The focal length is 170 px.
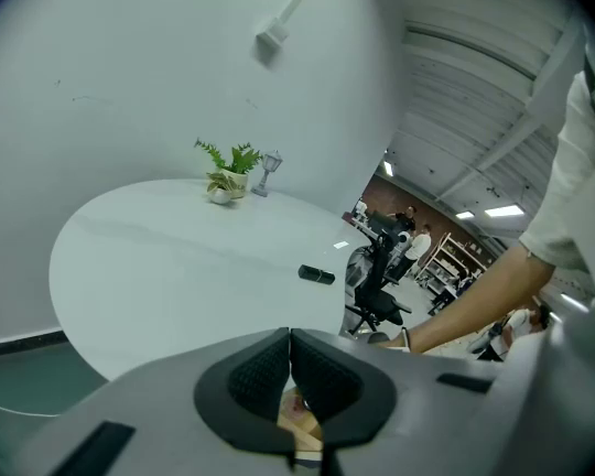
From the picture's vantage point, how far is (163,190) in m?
0.34

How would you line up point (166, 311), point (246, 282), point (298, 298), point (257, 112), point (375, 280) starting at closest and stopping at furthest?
point (166, 311)
point (246, 282)
point (298, 298)
point (257, 112)
point (375, 280)

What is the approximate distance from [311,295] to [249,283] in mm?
107

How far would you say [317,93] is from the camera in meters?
0.69

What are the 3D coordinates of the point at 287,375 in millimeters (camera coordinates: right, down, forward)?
(-6, 92, 92)

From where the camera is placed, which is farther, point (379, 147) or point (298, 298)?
point (379, 147)

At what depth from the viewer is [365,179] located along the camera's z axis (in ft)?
6.20

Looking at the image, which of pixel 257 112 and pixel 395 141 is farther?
pixel 395 141

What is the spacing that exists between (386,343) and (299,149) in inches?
35.66

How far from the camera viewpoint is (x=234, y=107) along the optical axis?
479 millimetres

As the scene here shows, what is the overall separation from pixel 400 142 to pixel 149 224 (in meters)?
4.48

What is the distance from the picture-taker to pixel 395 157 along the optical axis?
3.91m

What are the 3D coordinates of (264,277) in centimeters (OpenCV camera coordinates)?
(-5.2, 6.3, 25.9)

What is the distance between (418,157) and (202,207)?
4593mm

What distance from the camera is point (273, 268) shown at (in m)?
0.29

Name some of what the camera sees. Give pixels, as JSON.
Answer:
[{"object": "potted plant", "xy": [228, 174]}]

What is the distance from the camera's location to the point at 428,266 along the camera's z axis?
473.4cm

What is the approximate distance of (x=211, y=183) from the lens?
14.87 inches
